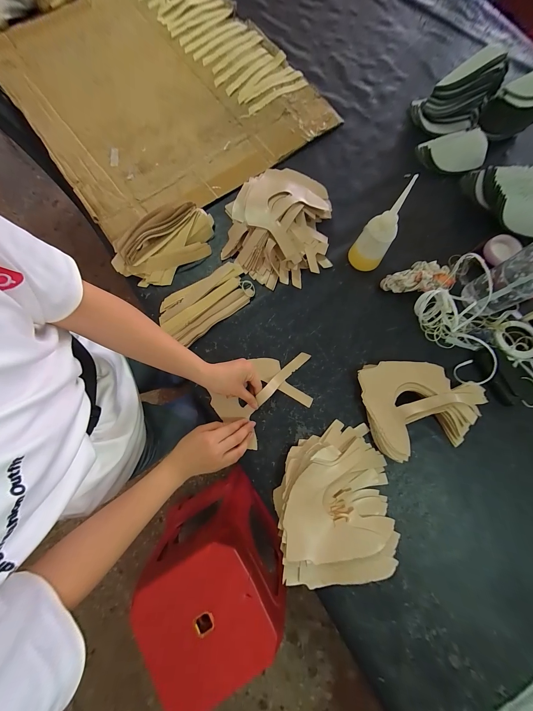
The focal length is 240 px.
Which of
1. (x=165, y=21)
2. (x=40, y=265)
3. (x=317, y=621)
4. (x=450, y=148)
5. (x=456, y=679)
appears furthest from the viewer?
(x=317, y=621)

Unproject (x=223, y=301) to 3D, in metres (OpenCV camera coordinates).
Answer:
(-0.089, -0.111, 0.499)

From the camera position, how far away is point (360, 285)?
0.51 metres

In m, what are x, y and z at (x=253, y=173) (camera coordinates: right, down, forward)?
(-0.029, -0.417, 0.554)

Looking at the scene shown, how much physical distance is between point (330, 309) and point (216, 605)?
0.74m

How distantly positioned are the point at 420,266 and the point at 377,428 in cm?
34.2

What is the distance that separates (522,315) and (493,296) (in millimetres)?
95

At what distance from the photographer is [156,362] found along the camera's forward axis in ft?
1.26

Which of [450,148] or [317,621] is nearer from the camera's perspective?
[450,148]

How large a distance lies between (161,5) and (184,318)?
89.5cm

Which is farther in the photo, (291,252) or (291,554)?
(291,252)

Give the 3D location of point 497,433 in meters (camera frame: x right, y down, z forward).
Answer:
(0.432, 0.146, 0.452)

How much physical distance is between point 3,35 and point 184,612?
4.843ft

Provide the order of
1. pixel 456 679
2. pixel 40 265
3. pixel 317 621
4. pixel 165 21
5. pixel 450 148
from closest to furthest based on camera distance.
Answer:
pixel 40 265
pixel 456 679
pixel 450 148
pixel 165 21
pixel 317 621

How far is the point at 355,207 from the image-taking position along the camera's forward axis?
561 millimetres

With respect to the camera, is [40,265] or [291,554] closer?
[40,265]

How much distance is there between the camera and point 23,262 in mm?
236

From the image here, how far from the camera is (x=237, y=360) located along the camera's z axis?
0.44 m

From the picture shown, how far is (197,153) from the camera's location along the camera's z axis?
1.862ft

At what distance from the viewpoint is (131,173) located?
55.0 centimetres

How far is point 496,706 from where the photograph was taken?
35.9 centimetres

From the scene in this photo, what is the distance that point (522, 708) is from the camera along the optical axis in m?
0.36

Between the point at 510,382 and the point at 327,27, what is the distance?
1036mm
